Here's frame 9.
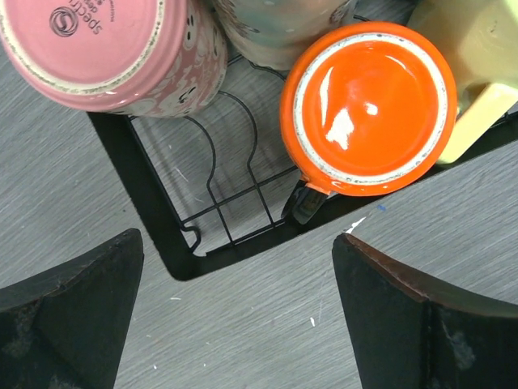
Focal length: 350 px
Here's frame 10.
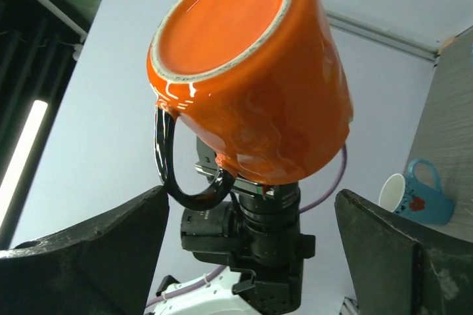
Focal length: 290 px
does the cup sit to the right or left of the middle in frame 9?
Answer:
right
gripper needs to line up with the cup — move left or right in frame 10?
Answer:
right
